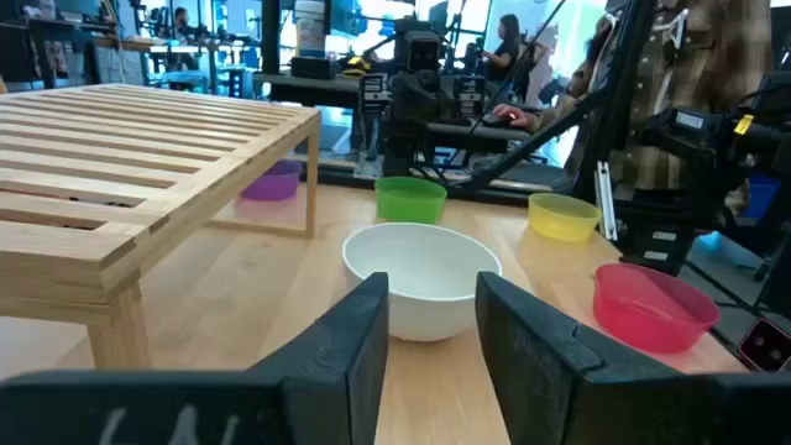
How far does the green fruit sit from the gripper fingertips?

The camera can't see the green fruit from here.

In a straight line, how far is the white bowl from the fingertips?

The gap is 31.0 cm.

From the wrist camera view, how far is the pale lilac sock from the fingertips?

I don't see the pale lilac sock anywhere in the frame.

